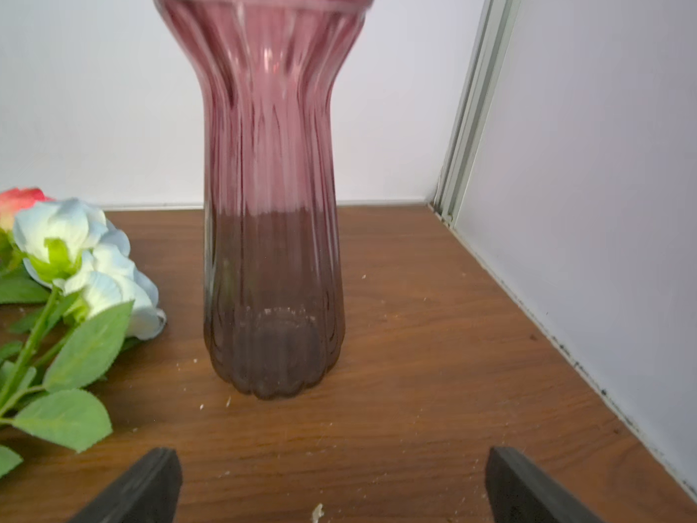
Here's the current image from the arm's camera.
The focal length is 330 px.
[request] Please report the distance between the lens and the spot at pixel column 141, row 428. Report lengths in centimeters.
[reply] 20.0cm
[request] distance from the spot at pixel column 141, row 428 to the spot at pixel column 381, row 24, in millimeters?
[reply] 462mm
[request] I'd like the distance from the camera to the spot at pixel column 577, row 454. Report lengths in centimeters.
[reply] 23.0cm
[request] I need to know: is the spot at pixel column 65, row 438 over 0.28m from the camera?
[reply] no
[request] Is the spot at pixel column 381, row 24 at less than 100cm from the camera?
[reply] yes
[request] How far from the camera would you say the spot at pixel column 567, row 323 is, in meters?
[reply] 0.369m
